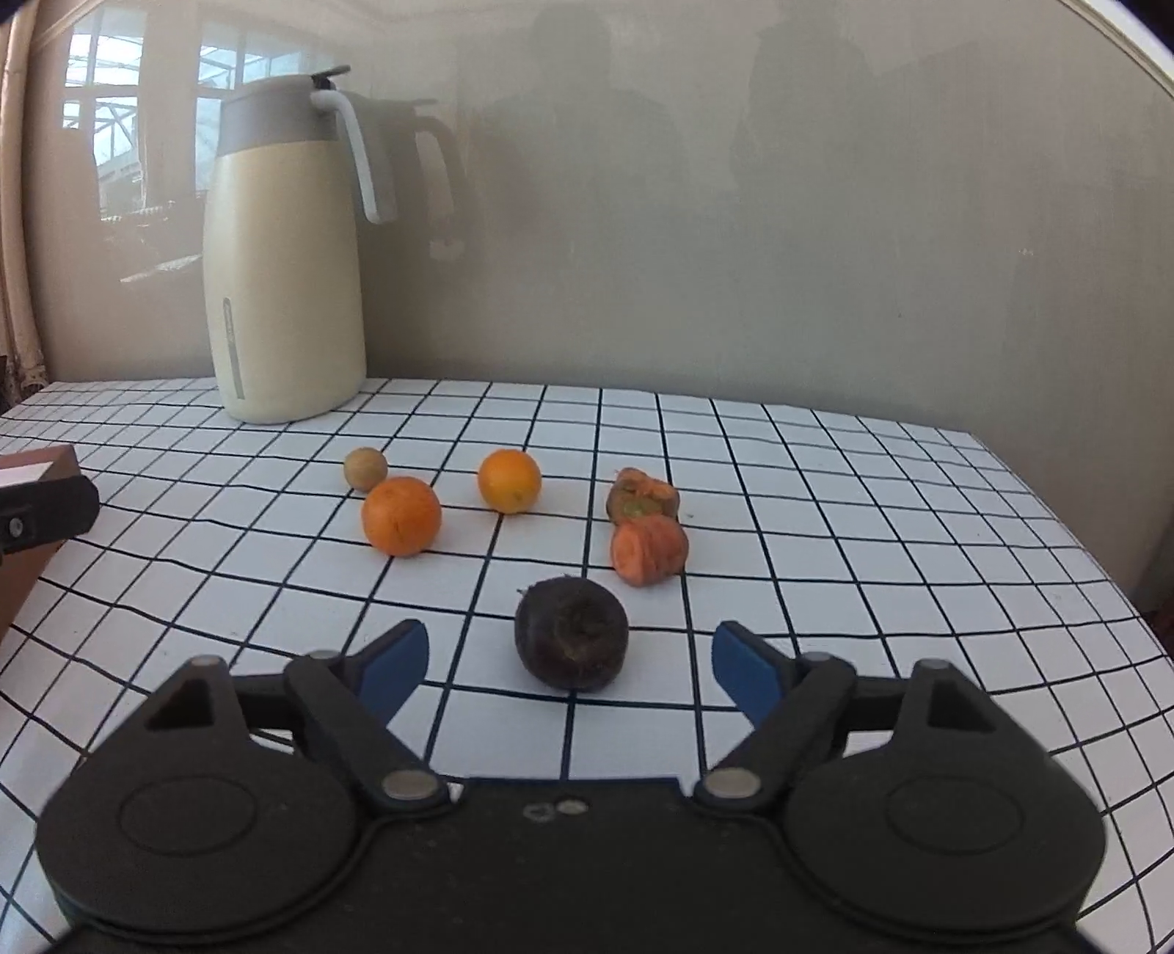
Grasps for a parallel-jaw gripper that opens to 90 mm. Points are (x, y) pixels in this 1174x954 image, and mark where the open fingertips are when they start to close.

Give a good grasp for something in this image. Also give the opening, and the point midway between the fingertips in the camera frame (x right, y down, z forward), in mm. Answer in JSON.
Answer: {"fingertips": [[575, 577], [719, 558]], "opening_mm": 72, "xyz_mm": [35, 32, 248]}

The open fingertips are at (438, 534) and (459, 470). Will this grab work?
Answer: No

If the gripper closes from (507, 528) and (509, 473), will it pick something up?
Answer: Yes

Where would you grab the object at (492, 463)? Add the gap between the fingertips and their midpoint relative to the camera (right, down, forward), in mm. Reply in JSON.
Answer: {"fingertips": [[459, 495], [559, 495]], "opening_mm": 54, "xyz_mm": [-35, -1, 293]}

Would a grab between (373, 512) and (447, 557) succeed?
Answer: Yes

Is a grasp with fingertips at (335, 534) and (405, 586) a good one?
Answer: No

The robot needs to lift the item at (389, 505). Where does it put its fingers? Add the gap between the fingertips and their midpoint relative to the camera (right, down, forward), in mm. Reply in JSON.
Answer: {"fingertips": [[329, 554], [480, 521]], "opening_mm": 77, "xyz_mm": [-81, 20, 255]}

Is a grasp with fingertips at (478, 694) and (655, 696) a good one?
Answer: No

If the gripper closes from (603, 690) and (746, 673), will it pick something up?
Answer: No

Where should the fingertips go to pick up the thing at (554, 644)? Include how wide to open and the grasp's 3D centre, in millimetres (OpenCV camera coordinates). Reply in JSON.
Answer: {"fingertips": [[488, 647], [652, 658]], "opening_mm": 62, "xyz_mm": [-1, 59, 200]}

